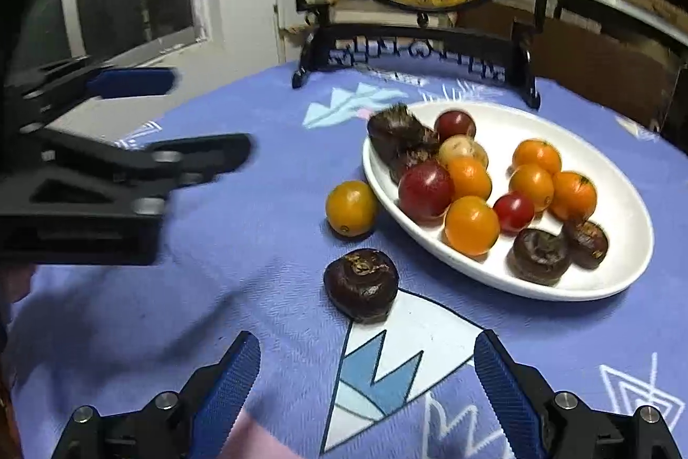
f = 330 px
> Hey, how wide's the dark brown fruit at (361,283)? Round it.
4 centimetres
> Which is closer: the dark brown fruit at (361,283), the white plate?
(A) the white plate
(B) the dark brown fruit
(B)
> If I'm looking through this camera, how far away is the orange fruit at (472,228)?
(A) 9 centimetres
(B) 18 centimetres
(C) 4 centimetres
(B)
